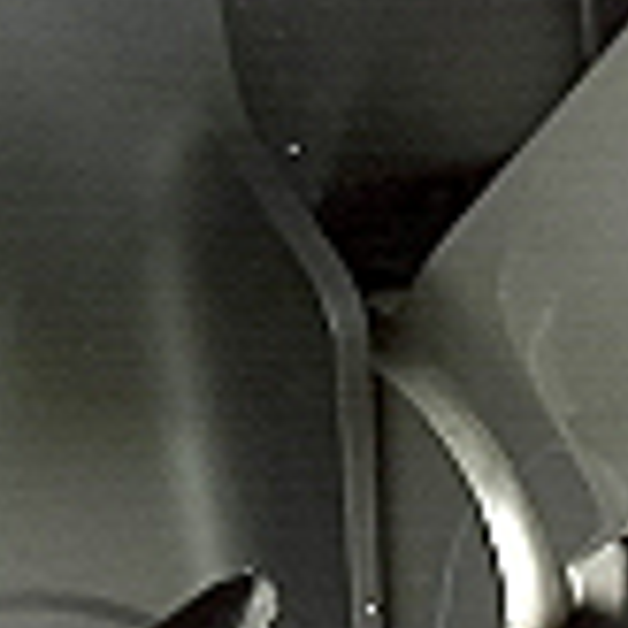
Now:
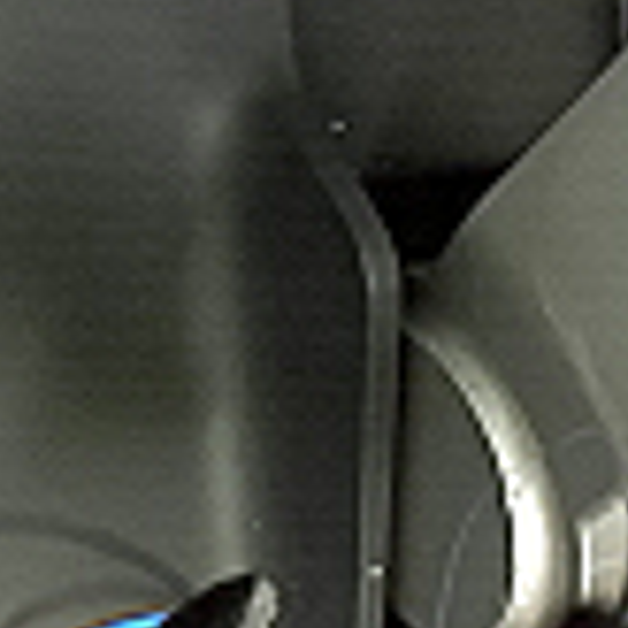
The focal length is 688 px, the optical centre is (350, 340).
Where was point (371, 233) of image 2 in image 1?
[333, 279]
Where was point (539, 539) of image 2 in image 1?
[529, 579]
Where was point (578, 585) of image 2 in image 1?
hidden
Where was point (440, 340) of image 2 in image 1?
[412, 380]
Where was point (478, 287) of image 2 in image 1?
[449, 322]
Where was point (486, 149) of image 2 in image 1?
[453, 150]
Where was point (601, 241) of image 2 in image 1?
[571, 278]
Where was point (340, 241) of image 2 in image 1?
[302, 285]
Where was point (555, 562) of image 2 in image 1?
[546, 592]
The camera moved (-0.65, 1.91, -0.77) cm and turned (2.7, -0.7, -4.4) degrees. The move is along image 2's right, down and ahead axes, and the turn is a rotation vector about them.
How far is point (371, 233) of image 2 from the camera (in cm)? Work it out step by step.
Match in image 1: (333, 279)
Lens distortion: small
Without the rotation = (333, 279) rotated by (-2.7, 0.7, 4.4) degrees = (345, 311)
Disparity in y = 311 - 233 = 78 px
Pixels from centre = 311 - 340 = -29 px
Depth = (focal length · move down - pixels from centre · move ahead) / disparity = (688 · 1.91 - (-29) · (-0.77)) / 78 = (1314.08 - 22.33) / 78 = 1291.75 / 78 = 16.6 cm
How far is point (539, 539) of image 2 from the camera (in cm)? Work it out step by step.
Match in image 1: (529, 579)
Lens distortion: small
Without the rotation = (529, 579) rotated by (-2.7, 0.7, 4.4) degrees = (521, 631)
Disparity in y = 631 - 539 = 92 px
Pixels from centre = 631 - 340 = 291 px
Depth = (focal length · move down - pixels from centre · move ahead) / disparity = (688 · 1.91 - 291 · (-0.77)) / 92 = (1314.08 - (-224.07)) / 92 = 1538.15 / 92 = 16.7 cm
